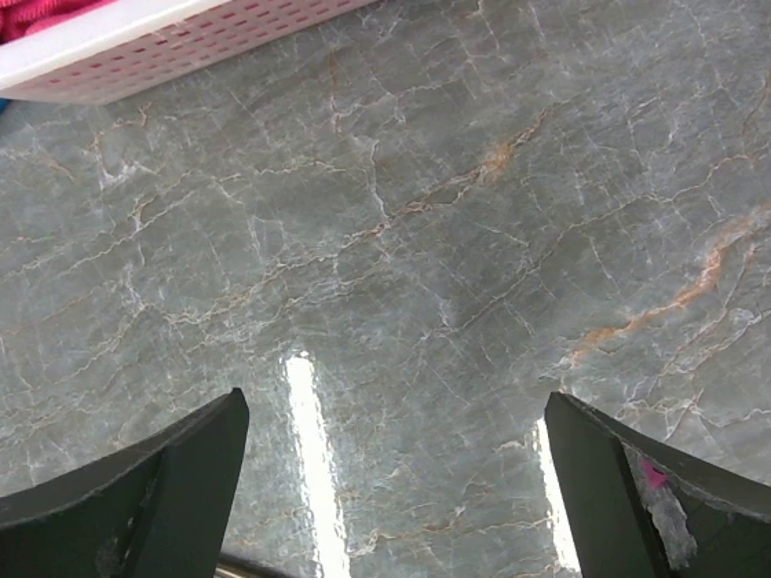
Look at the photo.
From the fingertips, the distance to the basket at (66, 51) comes to 165 millimetres.
